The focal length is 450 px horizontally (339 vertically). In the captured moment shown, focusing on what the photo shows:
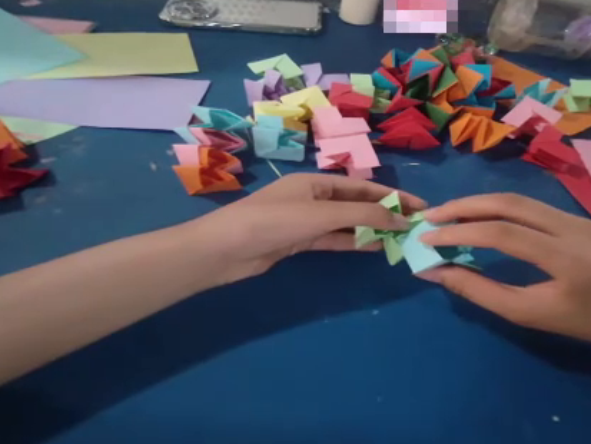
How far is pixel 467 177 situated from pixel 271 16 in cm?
32.8

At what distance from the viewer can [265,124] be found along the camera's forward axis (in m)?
0.33

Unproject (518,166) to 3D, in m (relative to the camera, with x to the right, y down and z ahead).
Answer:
(0.186, -0.060, 0.346)

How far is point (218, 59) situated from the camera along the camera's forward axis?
0.43 m

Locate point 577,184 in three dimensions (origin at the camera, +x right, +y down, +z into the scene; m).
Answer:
(0.230, -0.039, 0.332)

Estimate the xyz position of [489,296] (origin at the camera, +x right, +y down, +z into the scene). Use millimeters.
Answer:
(98, 50, 218)

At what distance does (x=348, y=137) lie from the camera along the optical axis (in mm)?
323

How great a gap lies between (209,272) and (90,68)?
30.8 centimetres

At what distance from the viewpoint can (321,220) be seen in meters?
0.23

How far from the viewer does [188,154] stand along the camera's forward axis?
31.0 cm

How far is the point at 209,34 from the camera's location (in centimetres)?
45.8

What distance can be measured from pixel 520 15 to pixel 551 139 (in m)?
0.20

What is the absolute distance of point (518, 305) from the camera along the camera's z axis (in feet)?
0.69

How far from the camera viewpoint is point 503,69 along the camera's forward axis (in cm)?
43.5

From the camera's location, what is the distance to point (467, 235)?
203 mm
